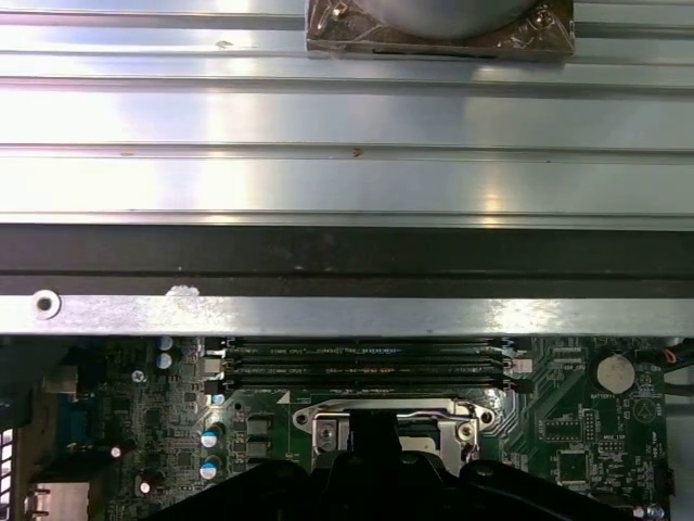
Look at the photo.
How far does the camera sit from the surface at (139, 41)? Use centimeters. I'd say 25.2 centimeters.
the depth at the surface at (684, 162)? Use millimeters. Close to 261 millimeters.
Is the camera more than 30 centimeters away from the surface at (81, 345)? No.
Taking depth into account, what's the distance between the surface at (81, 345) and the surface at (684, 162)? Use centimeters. Straight line: 35.6 centimeters.
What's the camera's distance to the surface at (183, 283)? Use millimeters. 72 millimeters from the camera.
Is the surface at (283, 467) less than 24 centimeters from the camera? Yes.
